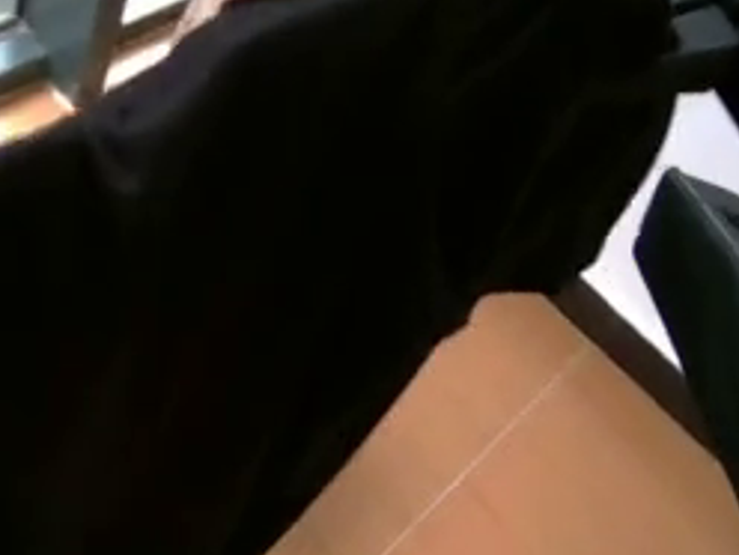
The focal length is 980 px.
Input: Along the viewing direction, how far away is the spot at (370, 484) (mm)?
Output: 1423
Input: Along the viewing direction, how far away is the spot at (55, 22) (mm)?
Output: 1498
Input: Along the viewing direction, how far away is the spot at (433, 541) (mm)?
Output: 1414
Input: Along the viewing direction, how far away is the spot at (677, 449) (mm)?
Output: 1693
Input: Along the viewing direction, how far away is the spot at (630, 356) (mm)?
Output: 1729
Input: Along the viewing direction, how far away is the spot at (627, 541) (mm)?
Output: 1548
